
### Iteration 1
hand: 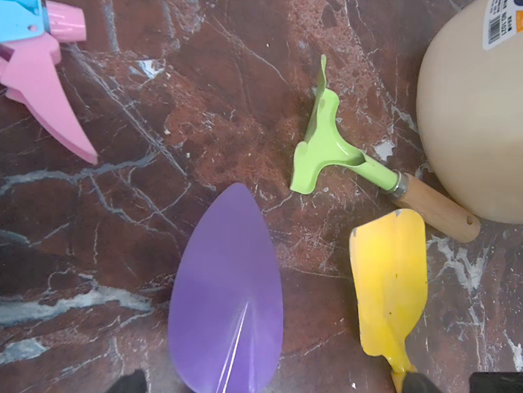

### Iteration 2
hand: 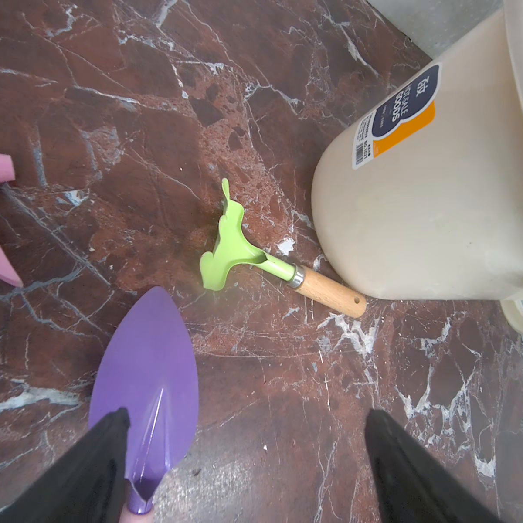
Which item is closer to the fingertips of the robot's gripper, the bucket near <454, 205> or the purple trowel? The purple trowel.
